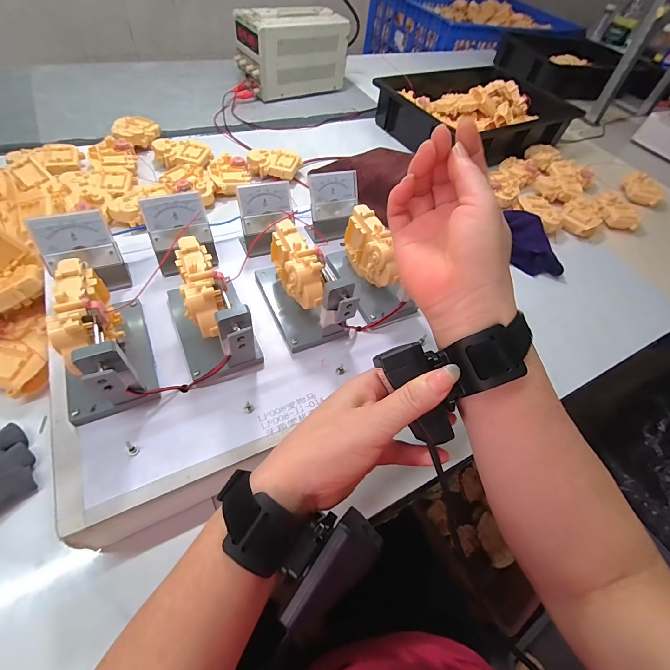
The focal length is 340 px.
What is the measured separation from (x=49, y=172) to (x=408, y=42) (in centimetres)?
159.3

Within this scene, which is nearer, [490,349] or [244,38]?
[490,349]

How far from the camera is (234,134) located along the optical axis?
726mm

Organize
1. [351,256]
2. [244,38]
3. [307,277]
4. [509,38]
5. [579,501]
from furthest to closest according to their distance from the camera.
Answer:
[509,38]
[244,38]
[351,256]
[307,277]
[579,501]

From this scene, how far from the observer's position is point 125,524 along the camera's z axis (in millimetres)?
269

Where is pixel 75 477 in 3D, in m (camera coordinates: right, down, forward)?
(-0.202, 0.111, 0.263)

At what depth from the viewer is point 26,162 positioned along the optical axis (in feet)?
1.676

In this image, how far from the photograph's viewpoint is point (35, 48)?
4.901 ft

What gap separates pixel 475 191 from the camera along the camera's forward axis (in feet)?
0.749

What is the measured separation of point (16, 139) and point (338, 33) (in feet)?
2.427

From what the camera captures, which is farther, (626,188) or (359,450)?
(626,188)

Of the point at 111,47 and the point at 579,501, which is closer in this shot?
the point at 579,501

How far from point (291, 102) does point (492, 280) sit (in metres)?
0.891

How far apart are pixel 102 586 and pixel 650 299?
0.856 m

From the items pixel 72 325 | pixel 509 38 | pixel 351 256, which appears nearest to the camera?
pixel 72 325

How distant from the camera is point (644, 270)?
0.715 metres

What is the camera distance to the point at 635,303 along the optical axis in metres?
0.585

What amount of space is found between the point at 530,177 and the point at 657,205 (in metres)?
0.306

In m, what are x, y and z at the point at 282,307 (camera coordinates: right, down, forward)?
(-0.060, -0.031, 0.387)

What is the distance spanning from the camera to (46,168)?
53.2 centimetres

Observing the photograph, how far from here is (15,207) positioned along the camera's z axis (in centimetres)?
44.8

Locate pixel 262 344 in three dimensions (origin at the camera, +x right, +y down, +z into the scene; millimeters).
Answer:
(-76, 10, 355)

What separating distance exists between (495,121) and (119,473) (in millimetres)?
955
